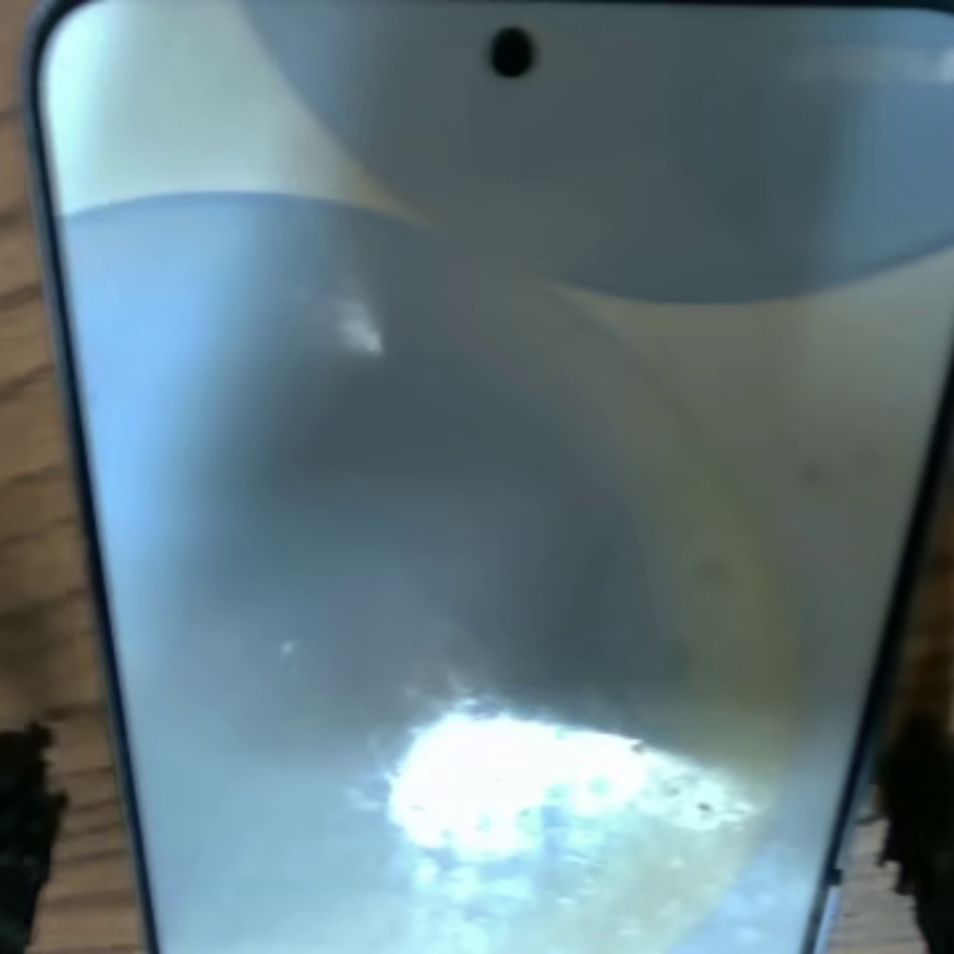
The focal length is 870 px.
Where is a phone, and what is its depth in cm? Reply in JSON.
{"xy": [520, 268], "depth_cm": 6.8}
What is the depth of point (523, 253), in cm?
6.7
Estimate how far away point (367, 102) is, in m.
0.064
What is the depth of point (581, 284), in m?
0.068
